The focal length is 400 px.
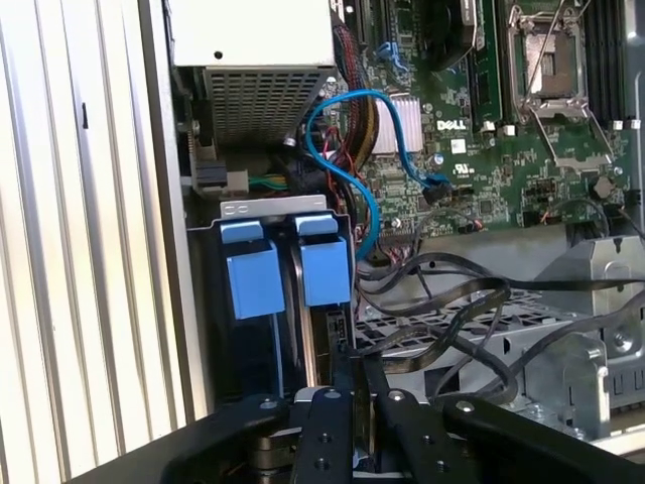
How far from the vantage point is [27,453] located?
0.28 metres

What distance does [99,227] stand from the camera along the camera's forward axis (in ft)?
0.96

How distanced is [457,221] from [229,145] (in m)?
0.20

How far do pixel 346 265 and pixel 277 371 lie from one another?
0.08 m

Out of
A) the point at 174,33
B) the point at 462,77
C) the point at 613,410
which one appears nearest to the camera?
the point at 174,33

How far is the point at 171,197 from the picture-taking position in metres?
0.14

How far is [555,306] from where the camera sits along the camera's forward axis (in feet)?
0.99

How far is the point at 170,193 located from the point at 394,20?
0.26 metres

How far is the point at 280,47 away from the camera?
0.15 m

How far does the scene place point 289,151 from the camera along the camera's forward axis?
24.9cm

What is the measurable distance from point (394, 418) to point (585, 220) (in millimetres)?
356

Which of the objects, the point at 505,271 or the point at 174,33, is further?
the point at 505,271

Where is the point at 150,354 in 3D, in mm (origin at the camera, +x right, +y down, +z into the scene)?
(-130, 81, 301)

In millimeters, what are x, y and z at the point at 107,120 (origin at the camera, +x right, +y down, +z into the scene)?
(-159, -94, 292)

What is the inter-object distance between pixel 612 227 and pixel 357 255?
11.86 inches

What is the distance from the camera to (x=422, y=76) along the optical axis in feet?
1.06

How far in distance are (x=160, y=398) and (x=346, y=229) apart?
222mm

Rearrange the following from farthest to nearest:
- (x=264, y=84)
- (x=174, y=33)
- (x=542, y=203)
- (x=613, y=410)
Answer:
(x=542, y=203) > (x=613, y=410) > (x=264, y=84) > (x=174, y=33)

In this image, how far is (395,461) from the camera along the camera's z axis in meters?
0.10

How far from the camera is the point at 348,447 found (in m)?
0.09

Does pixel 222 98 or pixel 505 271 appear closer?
pixel 222 98

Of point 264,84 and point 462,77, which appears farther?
point 462,77

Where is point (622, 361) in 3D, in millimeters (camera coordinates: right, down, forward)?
(216, 82, 284)
